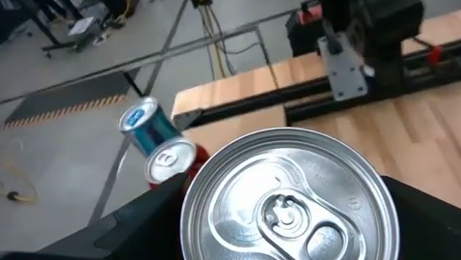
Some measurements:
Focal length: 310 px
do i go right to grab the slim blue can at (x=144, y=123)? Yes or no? no
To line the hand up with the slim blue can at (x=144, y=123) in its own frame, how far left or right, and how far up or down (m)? 0.130 to the left / 0.049 down
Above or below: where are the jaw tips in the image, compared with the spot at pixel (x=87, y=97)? below
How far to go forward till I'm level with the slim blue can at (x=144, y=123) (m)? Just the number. 0.223
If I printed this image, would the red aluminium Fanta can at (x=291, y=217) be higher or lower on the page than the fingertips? lower
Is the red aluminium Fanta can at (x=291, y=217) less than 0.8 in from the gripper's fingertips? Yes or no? no
